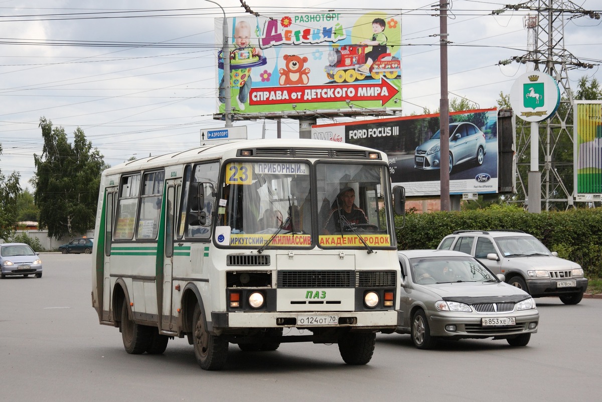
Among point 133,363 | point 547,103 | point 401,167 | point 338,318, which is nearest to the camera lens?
point 338,318

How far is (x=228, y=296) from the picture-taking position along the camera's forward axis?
1005 centimetres

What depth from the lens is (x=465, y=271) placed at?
47.4ft

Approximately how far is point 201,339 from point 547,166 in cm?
4907

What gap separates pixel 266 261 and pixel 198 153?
2.03 meters

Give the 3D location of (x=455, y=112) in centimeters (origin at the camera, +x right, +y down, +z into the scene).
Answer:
(761, -435, 4338)

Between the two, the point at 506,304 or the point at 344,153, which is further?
the point at 506,304

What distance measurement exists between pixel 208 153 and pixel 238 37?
41.9 meters

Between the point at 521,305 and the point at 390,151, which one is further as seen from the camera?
the point at 390,151

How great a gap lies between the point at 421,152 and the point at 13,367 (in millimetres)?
34908

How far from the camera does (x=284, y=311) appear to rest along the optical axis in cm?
1016

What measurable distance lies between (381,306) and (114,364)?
12.9 ft

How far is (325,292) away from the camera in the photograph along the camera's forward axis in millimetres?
10328

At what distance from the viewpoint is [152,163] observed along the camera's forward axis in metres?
13.0

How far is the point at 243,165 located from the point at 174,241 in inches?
71.8

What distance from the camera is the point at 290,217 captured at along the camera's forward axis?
10414mm

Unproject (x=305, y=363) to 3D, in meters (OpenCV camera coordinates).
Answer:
(0.06, 2.19, 11.91)

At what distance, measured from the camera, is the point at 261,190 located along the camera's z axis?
10414 mm

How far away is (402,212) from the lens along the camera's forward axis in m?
11.0

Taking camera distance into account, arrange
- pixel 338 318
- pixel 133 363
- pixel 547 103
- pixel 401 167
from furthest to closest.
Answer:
pixel 401 167 → pixel 547 103 → pixel 133 363 → pixel 338 318

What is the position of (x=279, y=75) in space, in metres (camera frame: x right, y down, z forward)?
(-1.26, -7.24, 50.84)

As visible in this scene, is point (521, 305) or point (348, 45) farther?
point (348, 45)

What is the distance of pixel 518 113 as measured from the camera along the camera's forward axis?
37188 millimetres
